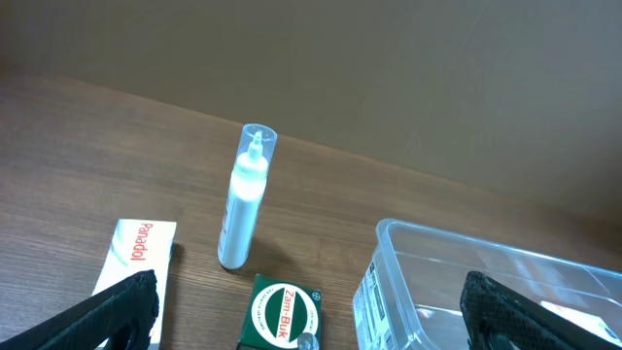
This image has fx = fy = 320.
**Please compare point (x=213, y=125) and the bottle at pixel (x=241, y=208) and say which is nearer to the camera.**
I'd say the bottle at pixel (x=241, y=208).

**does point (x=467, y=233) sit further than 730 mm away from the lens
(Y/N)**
N

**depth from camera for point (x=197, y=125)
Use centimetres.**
The depth is 54.4 cm.

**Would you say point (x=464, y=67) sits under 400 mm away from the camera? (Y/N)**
N

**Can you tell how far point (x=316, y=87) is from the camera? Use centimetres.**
57.4 cm.

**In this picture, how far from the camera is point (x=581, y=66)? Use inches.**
That's 22.2 in.

